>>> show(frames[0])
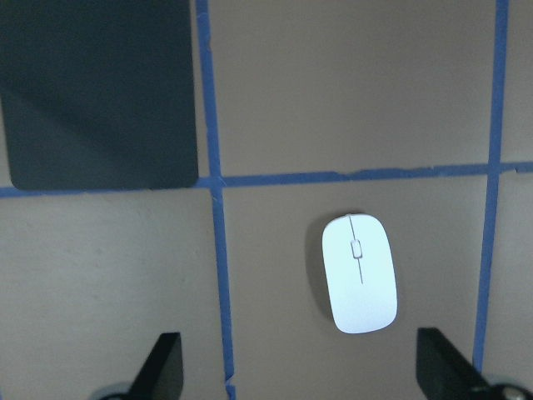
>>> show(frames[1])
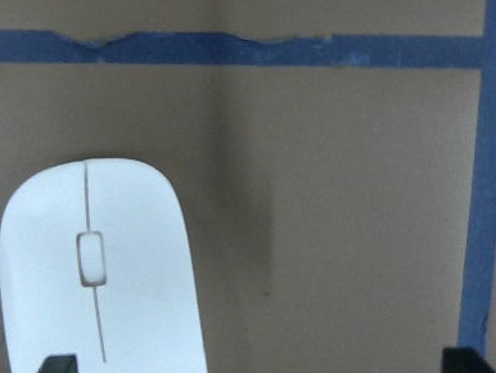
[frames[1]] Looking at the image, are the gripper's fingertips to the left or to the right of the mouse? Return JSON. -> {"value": "right"}
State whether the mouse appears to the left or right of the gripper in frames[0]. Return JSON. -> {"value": "right"}
